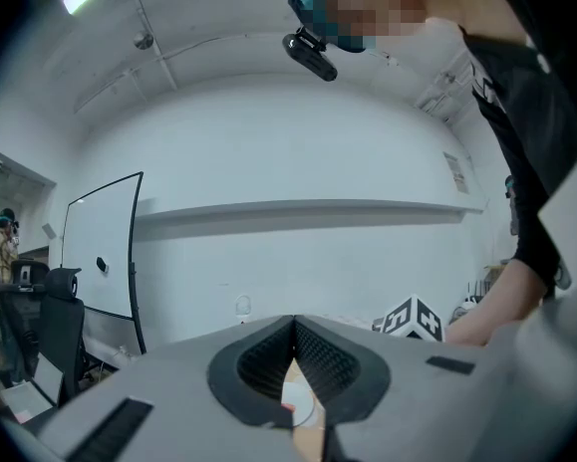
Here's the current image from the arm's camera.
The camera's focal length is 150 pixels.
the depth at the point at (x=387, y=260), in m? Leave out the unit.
0.991
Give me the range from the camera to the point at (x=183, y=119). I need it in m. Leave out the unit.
0.959
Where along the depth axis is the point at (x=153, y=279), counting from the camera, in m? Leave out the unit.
0.845
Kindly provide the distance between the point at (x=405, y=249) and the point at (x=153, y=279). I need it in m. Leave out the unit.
1.932
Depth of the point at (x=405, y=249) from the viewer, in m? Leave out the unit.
1.020
